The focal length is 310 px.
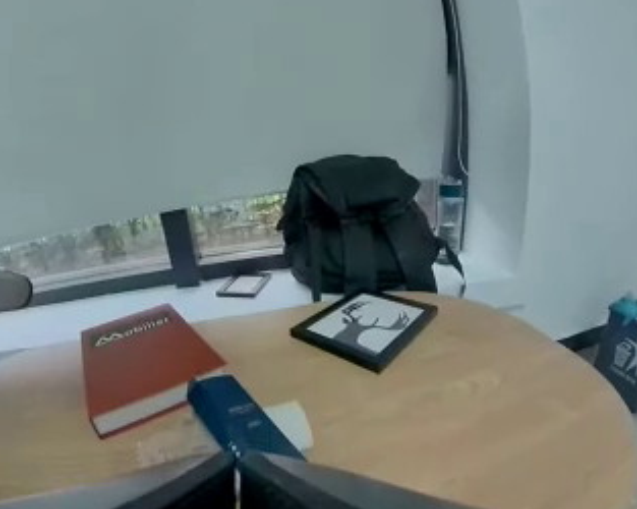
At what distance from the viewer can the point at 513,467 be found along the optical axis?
22.9cm

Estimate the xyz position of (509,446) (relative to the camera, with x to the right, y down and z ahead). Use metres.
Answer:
(0.196, 0.173, 0.252)

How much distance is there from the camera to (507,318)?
48.7 centimetres

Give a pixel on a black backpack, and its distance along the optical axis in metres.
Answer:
[359, 227], 0.745 metres

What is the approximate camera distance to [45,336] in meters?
0.551

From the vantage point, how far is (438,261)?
0.799 meters

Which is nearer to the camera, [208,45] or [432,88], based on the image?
[208,45]

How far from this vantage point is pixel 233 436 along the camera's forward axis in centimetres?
20.5

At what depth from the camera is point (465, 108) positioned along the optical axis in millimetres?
958

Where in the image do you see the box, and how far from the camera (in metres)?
(243, 414), 0.227 metres

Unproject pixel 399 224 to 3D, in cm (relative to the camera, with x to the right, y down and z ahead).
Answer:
(19.6, -7.3, 76.7)

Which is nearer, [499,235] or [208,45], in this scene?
[208,45]

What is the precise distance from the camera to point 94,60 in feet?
1.927

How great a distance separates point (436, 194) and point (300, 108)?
45.4 cm

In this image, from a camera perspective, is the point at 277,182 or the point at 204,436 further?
the point at 277,182

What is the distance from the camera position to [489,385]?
338 millimetres

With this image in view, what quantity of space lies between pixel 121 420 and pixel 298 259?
549 millimetres

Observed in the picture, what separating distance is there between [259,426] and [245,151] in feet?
2.354

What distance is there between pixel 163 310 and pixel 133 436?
253 millimetres
